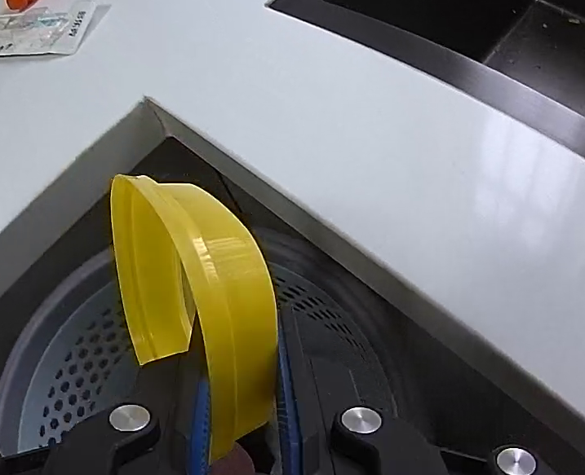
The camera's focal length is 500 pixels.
Is the separation between the point at (410, 133) and the camera under 40 cm?
Yes

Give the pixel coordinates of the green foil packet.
The camera can't see the green foil packet from here.

Checking: how far is the point at (79, 16) from my camera right now (cm)? No need to be exact.
34 cm

Find the basket. Give the pixel, then the depth in cm.
(77, 370), 33 cm

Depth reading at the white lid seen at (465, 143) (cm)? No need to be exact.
I can't spot any white lid.

